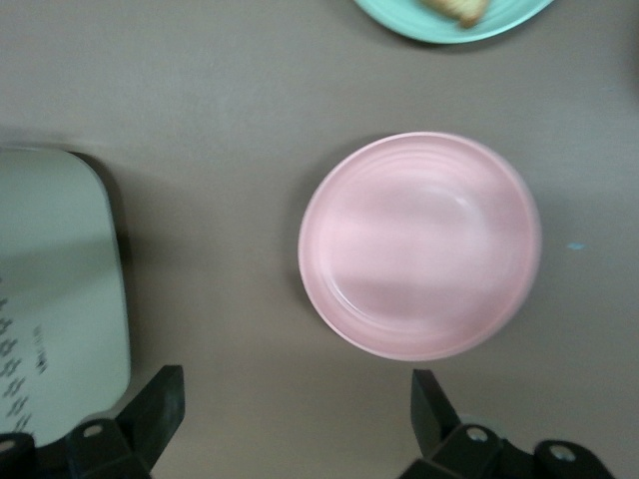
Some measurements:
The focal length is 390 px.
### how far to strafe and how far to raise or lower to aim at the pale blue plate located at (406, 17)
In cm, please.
7.5 right / 22.4 up

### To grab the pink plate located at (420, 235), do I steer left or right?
right

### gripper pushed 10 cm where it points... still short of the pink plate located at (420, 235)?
yes

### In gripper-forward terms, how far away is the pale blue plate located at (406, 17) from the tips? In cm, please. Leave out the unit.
15.1

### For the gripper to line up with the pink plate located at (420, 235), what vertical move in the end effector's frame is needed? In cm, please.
5.4 up

